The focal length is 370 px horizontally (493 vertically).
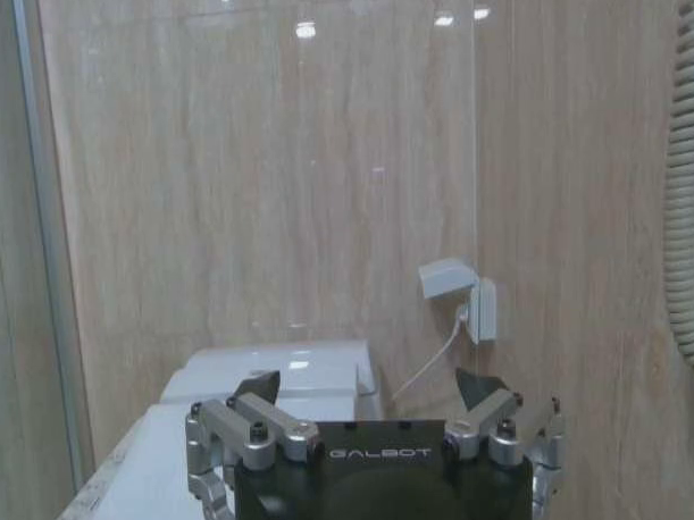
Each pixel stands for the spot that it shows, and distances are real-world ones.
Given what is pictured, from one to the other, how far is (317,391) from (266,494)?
55.3 cm

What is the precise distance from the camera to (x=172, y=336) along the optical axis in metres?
0.97

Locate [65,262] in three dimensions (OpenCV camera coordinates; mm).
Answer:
(-730, 6, 967)

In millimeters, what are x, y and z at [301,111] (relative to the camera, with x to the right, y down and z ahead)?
(-109, -268, 898)

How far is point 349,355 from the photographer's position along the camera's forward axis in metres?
0.76

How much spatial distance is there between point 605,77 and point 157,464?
72.9 centimetres

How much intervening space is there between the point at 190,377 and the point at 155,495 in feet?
0.70

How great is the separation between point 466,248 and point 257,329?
21.50 inches

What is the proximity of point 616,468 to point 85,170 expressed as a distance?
1181 millimetres

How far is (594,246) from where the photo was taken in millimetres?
427

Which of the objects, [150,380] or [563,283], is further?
[150,380]

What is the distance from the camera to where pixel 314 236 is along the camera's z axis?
36.19 inches

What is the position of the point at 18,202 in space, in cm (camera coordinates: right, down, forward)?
(-78.8, -10.3, 90.2)

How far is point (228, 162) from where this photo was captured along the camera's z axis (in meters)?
0.92

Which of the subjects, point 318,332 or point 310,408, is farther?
point 318,332

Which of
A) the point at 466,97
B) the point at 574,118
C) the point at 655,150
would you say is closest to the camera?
the point at 655,150

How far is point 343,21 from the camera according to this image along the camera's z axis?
0.89 metres

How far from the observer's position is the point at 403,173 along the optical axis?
889 millimetres

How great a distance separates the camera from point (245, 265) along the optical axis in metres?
0.94

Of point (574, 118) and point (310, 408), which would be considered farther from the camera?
point (310, 408)

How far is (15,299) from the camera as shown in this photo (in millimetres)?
888

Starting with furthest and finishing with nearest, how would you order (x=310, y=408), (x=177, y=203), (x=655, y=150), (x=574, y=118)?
(x=177, y=203), (x=310, y=408), (x=574, y=118), (x=655, y=150)

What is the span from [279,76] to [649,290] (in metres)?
0.80
